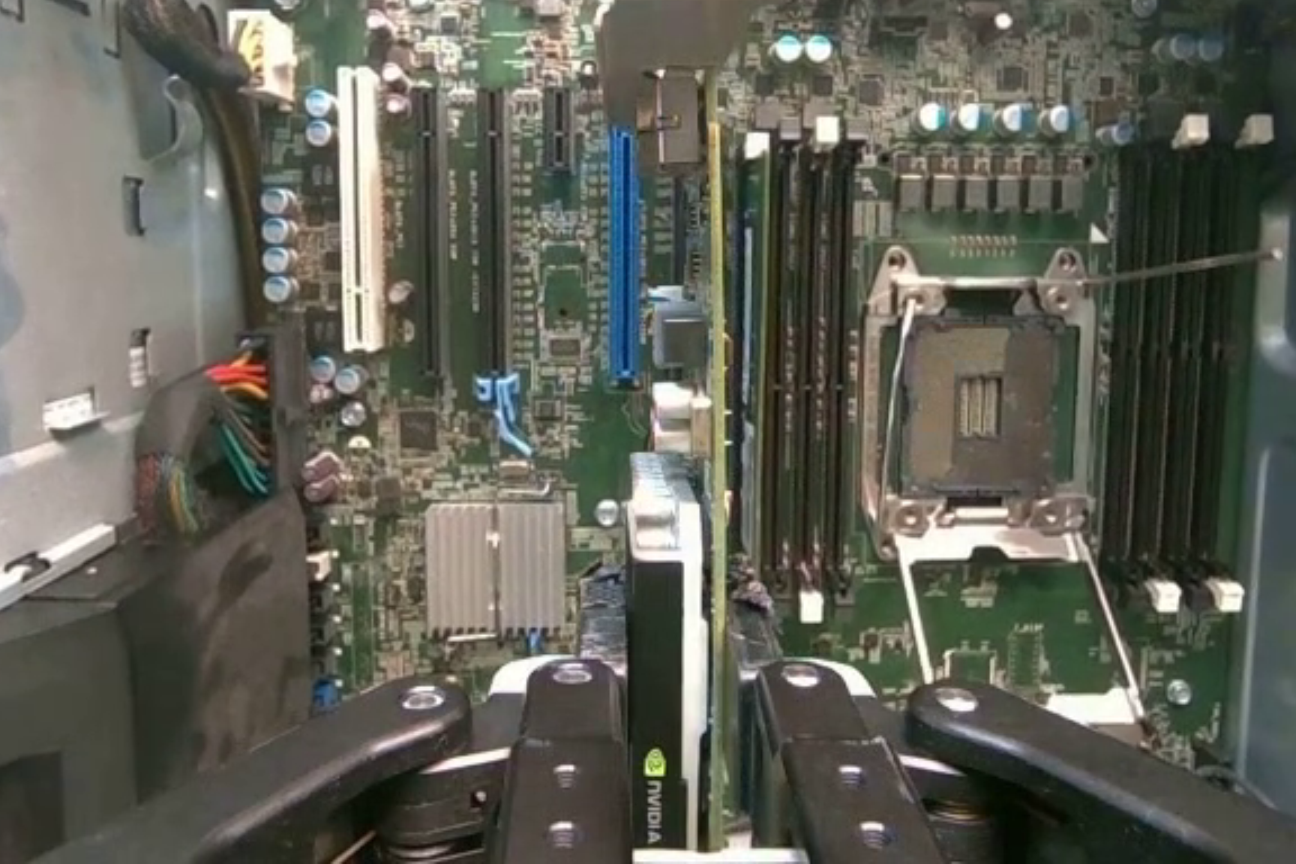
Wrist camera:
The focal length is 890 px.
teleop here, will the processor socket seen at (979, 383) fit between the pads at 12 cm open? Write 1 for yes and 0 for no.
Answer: 1
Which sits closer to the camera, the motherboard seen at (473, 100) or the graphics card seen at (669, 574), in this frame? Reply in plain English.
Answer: When the motherboard seen at (473, 100) and the graphics card seen at (669, 574) are compared by distance to the camera, the closer is the graphics card.
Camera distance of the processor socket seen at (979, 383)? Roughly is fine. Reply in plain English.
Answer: The processor socket seen at (979, 383) appears at a camera distance of 0.29 m.
